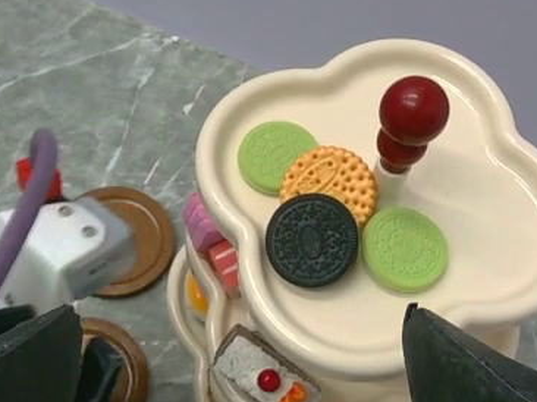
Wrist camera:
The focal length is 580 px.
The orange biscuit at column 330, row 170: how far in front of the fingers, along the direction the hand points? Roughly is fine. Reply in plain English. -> I'd say 13 centimeters.
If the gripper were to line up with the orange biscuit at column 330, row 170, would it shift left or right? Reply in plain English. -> Right.
